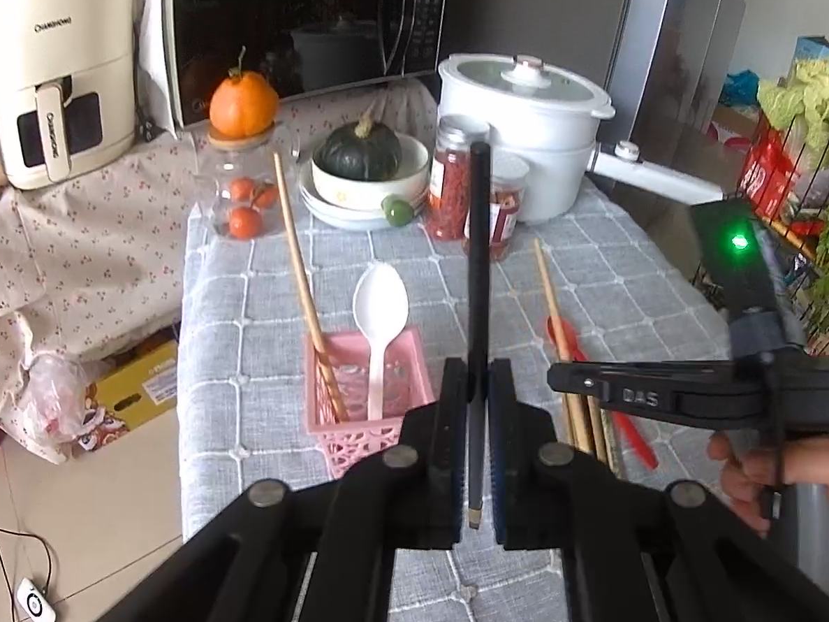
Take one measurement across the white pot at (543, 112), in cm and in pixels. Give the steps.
Actual size ~ 20.7 cm
Edges: (441, 97), (586, 165)
Size in the image = sqrt((586 - 441)**2 + (165 - 97)**2) = 160 px
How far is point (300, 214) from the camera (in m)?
0.52
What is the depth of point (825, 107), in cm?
36.1
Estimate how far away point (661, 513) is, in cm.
6.4
